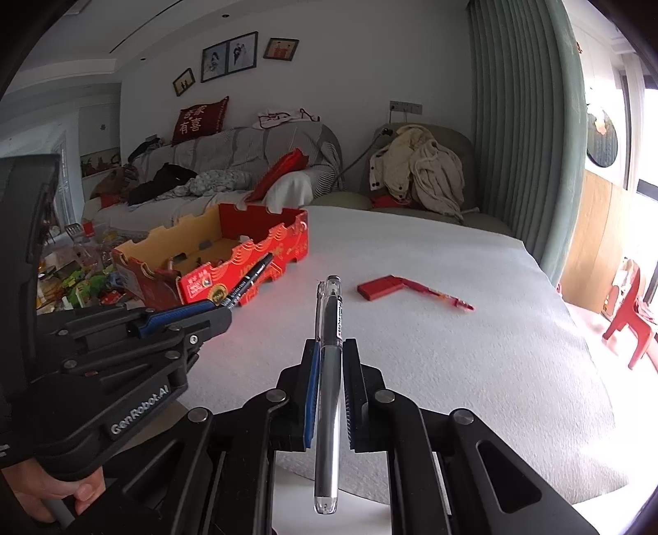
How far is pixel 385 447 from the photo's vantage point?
0.222 ft

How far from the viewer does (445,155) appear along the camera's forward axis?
118.3cm

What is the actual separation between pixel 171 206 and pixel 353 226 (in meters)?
1.464

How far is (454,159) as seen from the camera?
3.895 ft

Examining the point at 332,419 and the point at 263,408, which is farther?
the point at 332,419

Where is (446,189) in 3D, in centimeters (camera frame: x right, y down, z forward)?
(62.6, -50.3, 120.6)

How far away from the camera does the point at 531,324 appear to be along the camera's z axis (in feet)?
0.990

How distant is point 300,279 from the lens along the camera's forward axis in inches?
16.24

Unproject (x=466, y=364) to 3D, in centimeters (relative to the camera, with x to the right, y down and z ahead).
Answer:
(15.4, 9.4, 24.9)

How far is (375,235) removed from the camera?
60.1 cm

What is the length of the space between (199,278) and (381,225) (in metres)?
0.527

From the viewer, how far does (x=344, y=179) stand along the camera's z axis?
5.730 feet

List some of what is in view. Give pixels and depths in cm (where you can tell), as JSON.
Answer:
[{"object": "flat red block", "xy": [381, 288], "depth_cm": 37.3}, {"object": "slim red pen", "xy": [440, 294], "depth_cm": 36.1}, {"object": "white-covered worktop", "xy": [452, 350], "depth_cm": 27.1}, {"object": "clear-barrelled silver pen", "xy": [329, 371]}]

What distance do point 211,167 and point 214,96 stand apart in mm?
847

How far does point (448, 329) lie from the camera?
1.000ft

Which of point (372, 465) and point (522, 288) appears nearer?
point (372, 465)

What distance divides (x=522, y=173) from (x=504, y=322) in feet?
3.196

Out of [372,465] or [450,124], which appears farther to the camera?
[450,124]
